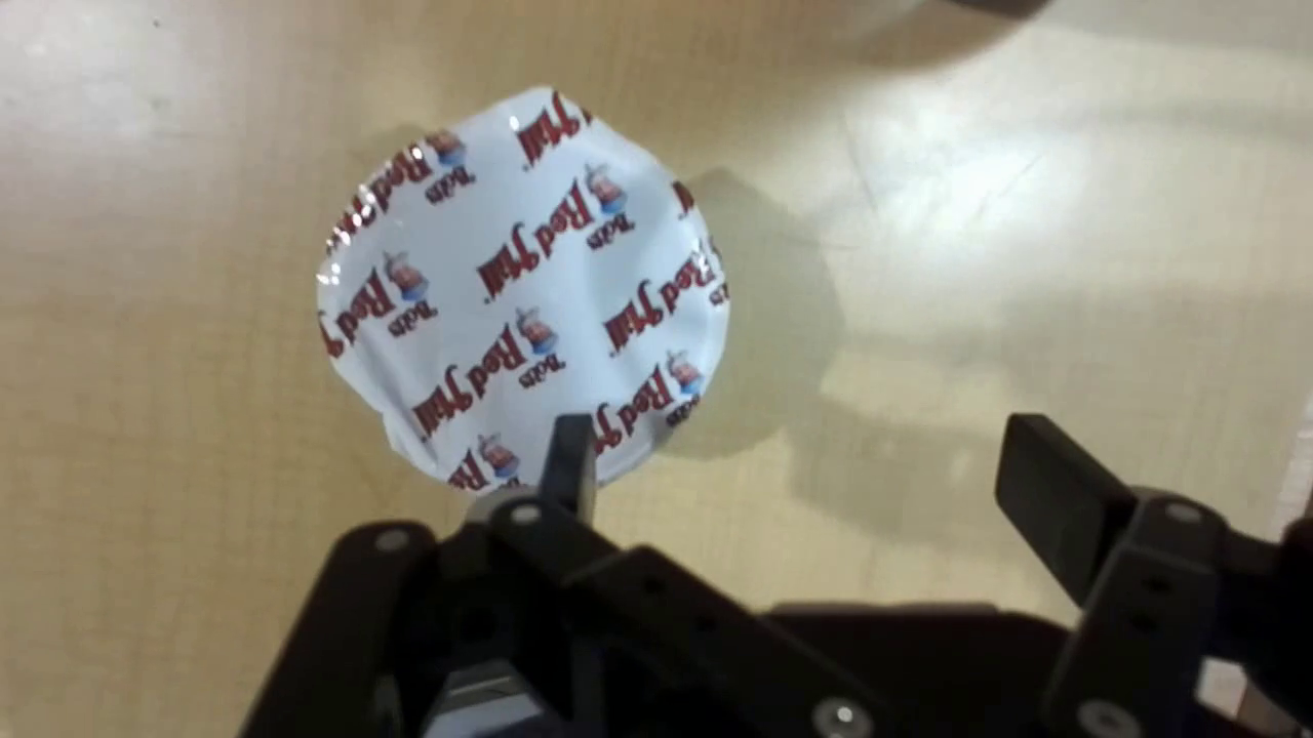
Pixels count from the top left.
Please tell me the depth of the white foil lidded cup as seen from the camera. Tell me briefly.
The white foil lidded cup sits 7.1 inches from the camera.

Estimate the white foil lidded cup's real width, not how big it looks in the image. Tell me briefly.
Width-wise, the white foil lidded cup comes in at 3.6 inches.

